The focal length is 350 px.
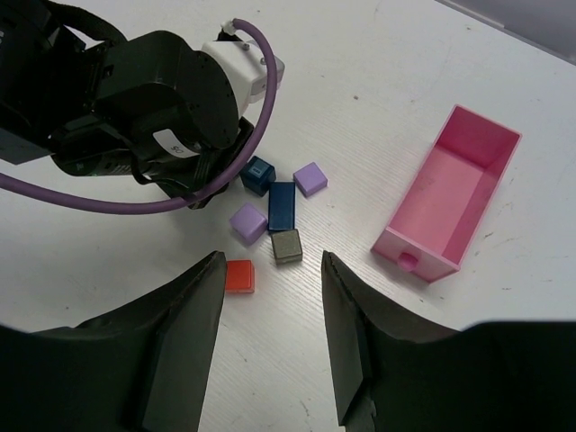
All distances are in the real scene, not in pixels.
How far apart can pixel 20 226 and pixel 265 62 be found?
1.168 feet

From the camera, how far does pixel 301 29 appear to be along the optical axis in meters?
0.506

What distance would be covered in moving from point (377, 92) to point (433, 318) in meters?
0.291

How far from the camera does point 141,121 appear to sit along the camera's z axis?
0.200 meters

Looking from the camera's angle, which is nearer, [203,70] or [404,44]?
[203,70]

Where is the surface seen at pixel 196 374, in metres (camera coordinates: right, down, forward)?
(-0.027, 0.045, 0.104)

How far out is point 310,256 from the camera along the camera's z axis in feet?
1.287

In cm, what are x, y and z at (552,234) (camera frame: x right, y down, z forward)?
(29.8, 1.5, 39.3)

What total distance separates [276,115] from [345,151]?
3.99 inches

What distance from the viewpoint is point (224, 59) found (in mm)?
263

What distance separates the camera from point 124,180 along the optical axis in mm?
429

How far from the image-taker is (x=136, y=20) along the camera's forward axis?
521 millimetres

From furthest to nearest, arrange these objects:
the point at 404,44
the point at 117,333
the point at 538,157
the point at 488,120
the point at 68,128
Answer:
the point at 404,44
the point at 538,157
the point at 488,120
the point at 68,128
the point at 117,333

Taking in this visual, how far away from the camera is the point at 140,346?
6.4cm

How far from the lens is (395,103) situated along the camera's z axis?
1.505 ft

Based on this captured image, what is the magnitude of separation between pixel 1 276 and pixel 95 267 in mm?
107

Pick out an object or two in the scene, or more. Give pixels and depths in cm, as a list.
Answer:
- grey-brown block (287, 245): 36.8 cm
- red block (238, 275): 35.6 cm

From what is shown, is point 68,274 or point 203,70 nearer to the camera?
point 203,70
